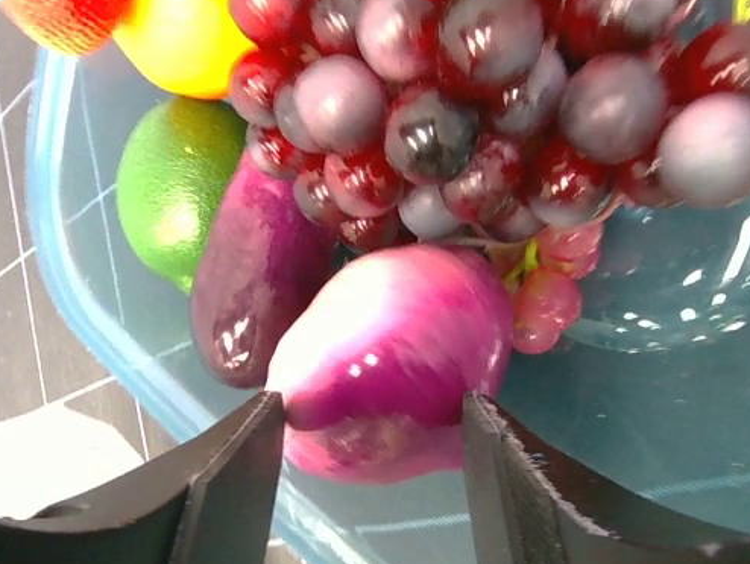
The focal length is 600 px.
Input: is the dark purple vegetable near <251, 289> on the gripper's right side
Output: No.
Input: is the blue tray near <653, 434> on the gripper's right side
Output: Yes.
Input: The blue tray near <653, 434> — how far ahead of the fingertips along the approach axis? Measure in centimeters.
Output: Estimated 1.6 centimeters.
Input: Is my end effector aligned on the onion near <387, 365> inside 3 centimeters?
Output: Yes.
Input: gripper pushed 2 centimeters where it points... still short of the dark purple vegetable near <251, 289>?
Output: Yes.
